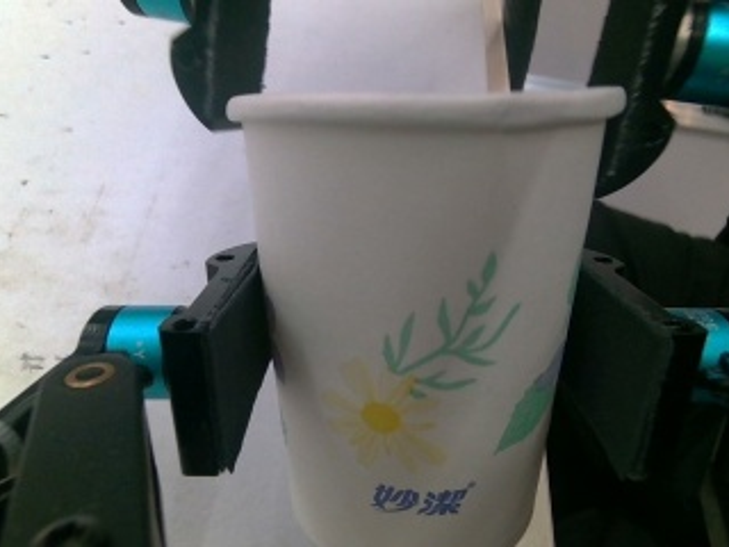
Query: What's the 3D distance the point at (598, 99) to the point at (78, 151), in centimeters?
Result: 22.2 cm
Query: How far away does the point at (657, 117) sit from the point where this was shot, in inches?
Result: 3.3 in
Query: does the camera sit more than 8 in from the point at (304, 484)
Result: no
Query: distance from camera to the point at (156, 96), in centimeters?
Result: 23.6 cm
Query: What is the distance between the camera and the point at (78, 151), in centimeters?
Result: 21.7 cm
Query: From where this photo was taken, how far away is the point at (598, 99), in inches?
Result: 2.5 in
